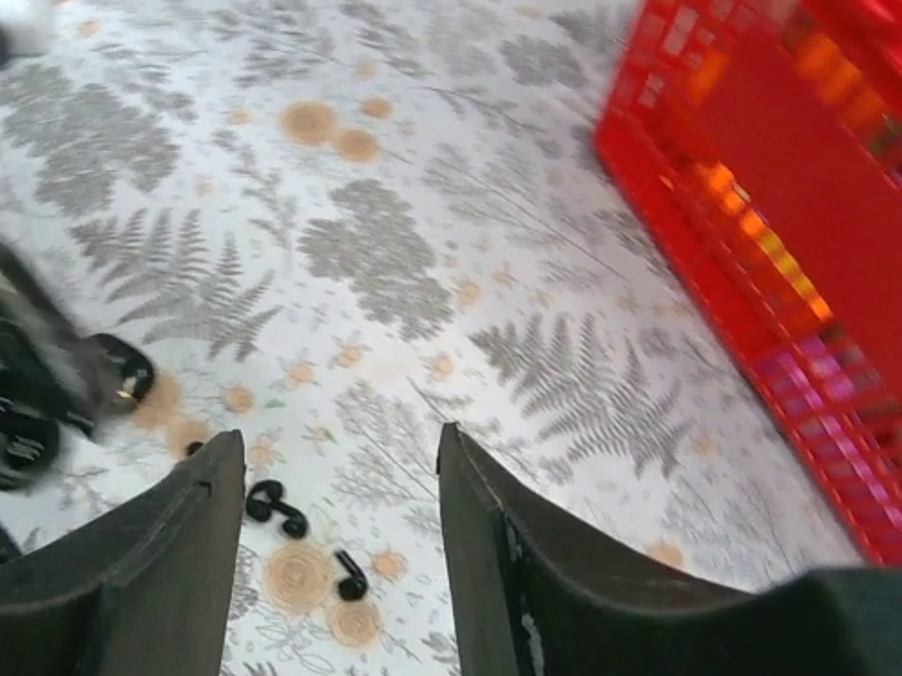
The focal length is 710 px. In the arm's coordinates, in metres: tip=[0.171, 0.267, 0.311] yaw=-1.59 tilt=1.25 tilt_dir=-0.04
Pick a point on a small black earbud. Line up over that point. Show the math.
Small black earbud: at (354, 588)
Going straight down, the gripper lands at: (319, 569)
Offset right in the image ~ 0.020 m
Offset up in the image ~ -0.012 m
Image right, in the arm's axes = (cos(yaw), sin(yaw)) = (cos(-1.59), sin(-1.59)) = (-0.019, -1.000)
Image up, in the arm's axes = (-sin(yaw), cos(yaw)) = (1.000, -0.019)
Move = offset right * image right + offset up * image up = 0.020 * (-0.019, -1.000) + (-0.012) * (1.000, -0.019) = (-0.012, -0.020) m
Goal = tip + move = (0.171, 0.267) + (-0.012, -0.020) = (0.159, 0.247) m
Distance to move = sqrt((-0.012)**2 + (-0.020)**2) = 0.023 m
Lined up to begin with (within 0.02 m)? 0.023 >= 0.02, so no
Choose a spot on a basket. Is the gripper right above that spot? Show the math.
Basket: at (759, 135)
Going straight down, the gripper lands at: (319, 569)
Offset right in the image ~ 0.229 m
Offset up in the image ~ 0.211 m
Image right, in the arm's axes = (cos(yaw), sin(yaw)) = (cos(-1.59), sin(-1.59)) = (-0.019, -1.000)
Image up, in the arm's axes = (-sin(yaw), cos(yaw)) = (1.000, -0.019)
Move = offset right * image right + offset up * image up = 0.229 * (-0.019, -1.000) + 0.211 * (1.000, -0.019) = (0.207, -0.233) m
Goal = tip + move = (0.171, 0.267) + (0.207, -0.233) = (0.378, 0.034) m
Distance to move = sqrt(0.207**2 + (-0.233)**2) = 0.312 m
Lined up (within 0.02 m)? 0.312 >= 0.02, so no
